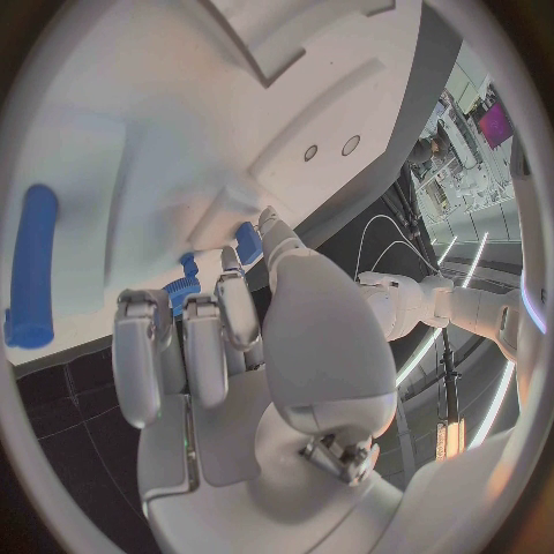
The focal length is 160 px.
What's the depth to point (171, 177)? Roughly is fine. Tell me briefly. Maybe 6 cm.
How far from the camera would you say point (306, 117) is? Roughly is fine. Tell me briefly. 7 cm.
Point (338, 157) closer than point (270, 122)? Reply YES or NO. NO
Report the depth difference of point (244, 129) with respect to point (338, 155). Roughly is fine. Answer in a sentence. That's about -6 cm.
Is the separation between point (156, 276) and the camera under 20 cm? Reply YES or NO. YES
